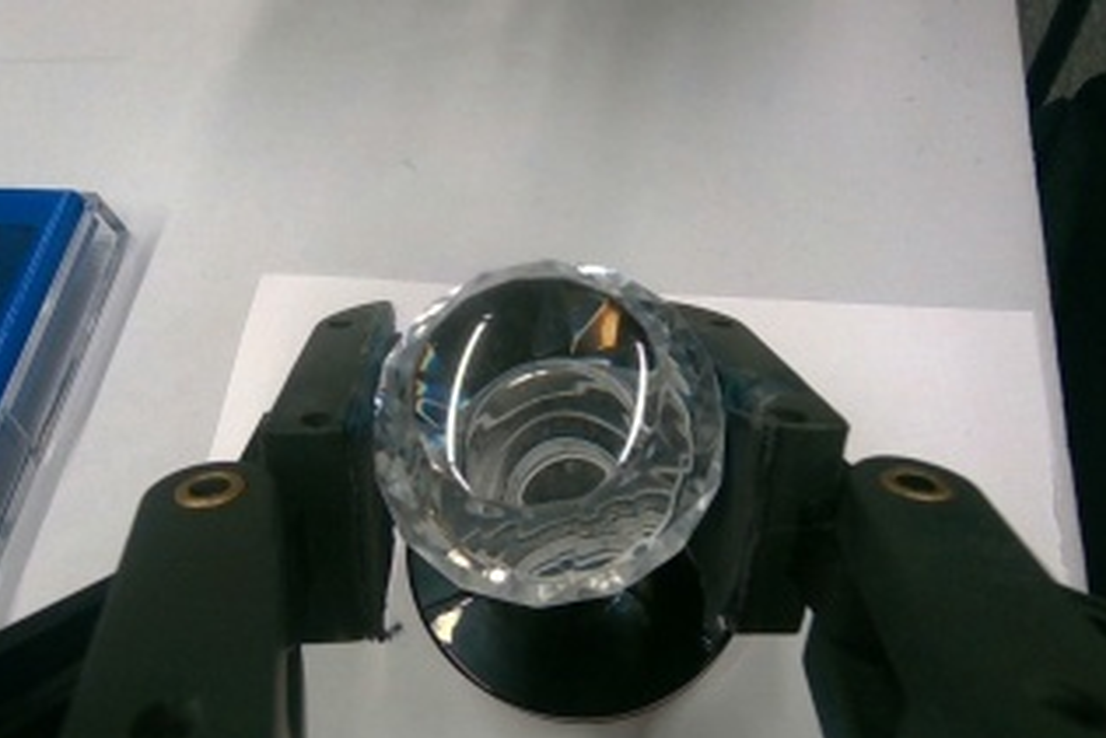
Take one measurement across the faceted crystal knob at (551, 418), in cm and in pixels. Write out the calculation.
Real size ≈ 4.3 cm
Opposite edges: (551, 264), (551, 606)
Size in pixels = 606 - 264 = 342 px
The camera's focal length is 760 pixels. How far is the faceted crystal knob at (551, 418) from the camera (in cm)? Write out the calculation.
Depth = focal length * real size / size in pixels = 760 * 4.3 / 342 = 9.6 cm
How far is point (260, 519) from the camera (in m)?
0.073
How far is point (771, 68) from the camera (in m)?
0.163
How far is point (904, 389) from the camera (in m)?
0.132
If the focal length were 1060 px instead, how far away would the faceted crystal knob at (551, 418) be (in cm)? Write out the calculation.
Depth = focal length * real size / size in pixels = 1060 * 4.3 / 342 = 13.3 cm
